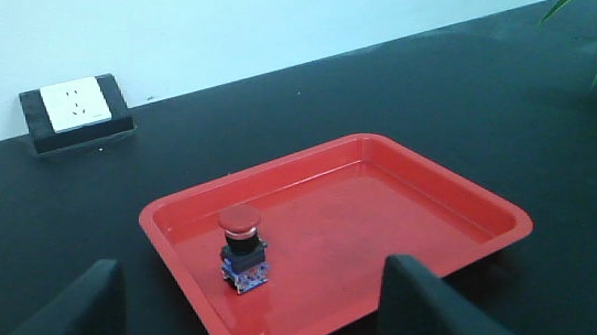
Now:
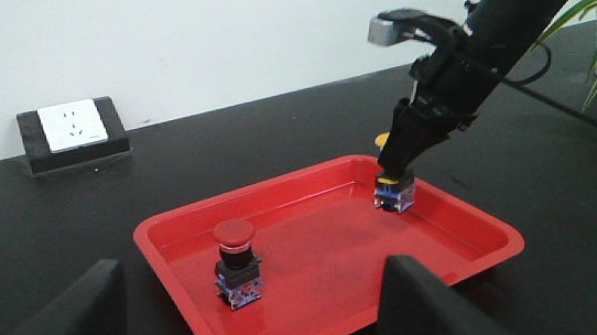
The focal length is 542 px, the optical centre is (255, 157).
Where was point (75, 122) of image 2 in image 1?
[78, 101]
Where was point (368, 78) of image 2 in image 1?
[374, 51]
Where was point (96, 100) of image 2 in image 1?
[98, 78]
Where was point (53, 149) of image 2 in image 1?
[56, 129]
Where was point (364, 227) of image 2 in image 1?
[370, 208]
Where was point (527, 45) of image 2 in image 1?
moved
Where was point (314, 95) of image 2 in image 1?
[319, 69]
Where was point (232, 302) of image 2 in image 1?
[239, 286]
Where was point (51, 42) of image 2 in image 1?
[50, 19]
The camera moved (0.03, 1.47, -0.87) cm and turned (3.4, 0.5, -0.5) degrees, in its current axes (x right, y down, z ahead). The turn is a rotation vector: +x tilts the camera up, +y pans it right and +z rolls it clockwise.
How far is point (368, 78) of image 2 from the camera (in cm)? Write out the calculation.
In image 1: (374, 51)
Lens distortion: small
Without the rotation = (374, 51) rotated by (-3.4, -0.5, 0.5) degrees = (369, 85)
Shift in y = 85 - 78 = 7 px, too small to triangulate
Depth by eye ~ 112.3 cm
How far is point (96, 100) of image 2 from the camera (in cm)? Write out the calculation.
In image 1: (98, 78)
Lens distortion: small
Without the rotation = (98, 78) rotated by (-3.4, -0.5, 0.5) degrees = (95, 109)
Shift in y = 109 - 100 = 9 px, too small to triangulate
Depth by eye ~ 89.2 cm
